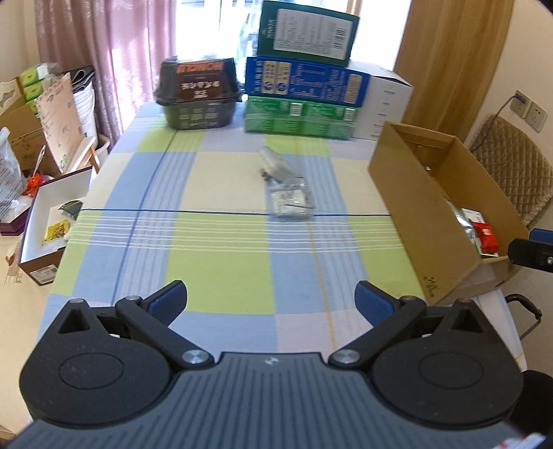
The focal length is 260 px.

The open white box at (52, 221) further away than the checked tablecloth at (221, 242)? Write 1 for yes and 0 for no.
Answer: 1
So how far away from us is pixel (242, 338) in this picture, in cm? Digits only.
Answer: 28.2
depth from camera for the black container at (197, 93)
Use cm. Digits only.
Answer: 48.6
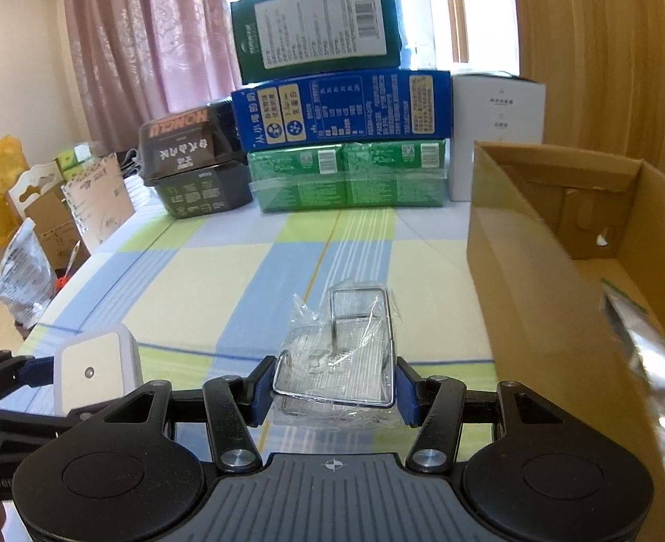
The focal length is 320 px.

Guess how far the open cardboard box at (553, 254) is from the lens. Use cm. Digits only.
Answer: 11.9
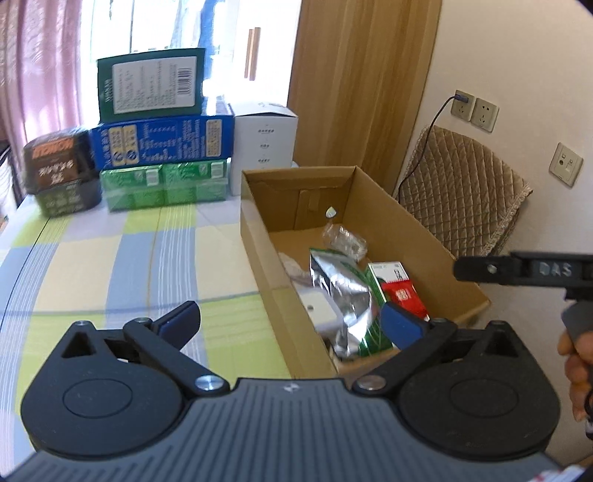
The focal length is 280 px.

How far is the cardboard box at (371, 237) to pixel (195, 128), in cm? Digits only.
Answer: 37.0
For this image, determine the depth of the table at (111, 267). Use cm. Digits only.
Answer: 38.2
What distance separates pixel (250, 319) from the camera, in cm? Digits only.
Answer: 35.7
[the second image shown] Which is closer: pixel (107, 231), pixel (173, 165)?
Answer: pixel (173, 165)
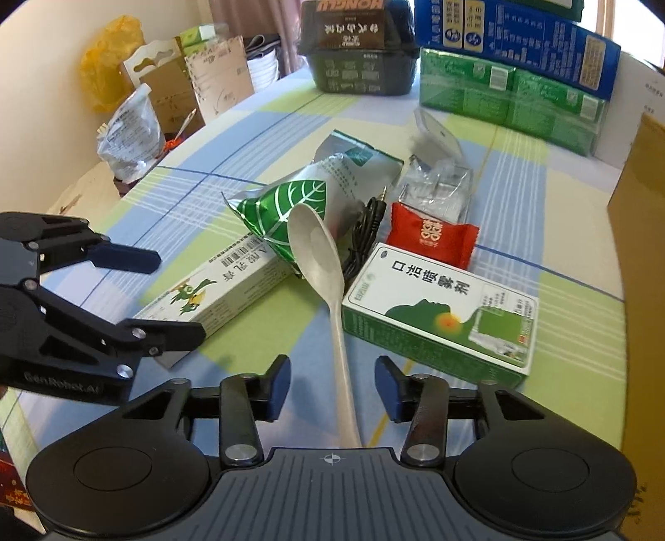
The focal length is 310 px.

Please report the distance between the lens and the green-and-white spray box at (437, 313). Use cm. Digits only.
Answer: 16.3
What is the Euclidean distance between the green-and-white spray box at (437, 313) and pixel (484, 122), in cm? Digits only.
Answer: 34.6
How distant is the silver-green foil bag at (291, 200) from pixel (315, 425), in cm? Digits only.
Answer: 14.0
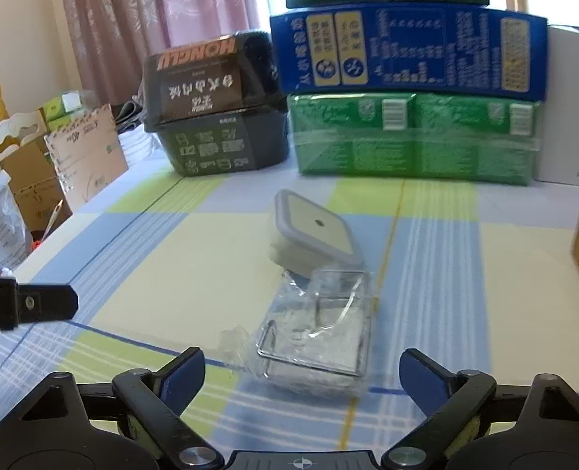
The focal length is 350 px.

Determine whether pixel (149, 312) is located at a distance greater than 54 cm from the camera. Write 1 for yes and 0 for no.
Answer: 0
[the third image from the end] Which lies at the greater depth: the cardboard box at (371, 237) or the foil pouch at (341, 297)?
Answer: cardboard box
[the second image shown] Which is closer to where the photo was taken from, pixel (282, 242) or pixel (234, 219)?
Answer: pixel (282, 242)
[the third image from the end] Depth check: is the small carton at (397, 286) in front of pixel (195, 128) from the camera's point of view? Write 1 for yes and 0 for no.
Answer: 1
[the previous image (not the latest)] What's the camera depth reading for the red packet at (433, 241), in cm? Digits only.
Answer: 19.8
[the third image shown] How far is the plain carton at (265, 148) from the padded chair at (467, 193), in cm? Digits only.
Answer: 56.3
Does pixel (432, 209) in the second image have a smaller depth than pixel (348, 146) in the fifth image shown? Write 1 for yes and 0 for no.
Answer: 0
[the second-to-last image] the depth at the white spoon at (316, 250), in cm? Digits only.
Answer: 18.1
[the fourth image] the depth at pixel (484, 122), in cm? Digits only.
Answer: 35.2
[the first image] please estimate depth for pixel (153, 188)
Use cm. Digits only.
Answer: 43.2
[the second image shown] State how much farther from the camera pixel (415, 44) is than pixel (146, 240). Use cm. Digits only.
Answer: 82.6
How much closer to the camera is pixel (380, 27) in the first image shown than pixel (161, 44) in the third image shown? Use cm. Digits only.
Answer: 71.0
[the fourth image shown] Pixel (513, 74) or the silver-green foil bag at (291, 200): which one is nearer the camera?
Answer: silver-green foil bag at (291, 200)
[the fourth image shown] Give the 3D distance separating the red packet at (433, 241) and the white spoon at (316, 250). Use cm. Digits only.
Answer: 7.8
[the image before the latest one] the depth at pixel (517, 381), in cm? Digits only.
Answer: 14.1
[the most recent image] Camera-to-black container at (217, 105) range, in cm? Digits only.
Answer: 38.2
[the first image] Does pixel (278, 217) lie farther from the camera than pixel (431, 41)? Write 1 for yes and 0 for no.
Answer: 0
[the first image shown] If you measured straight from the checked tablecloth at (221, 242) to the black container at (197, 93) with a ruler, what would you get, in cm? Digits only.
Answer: 33.2
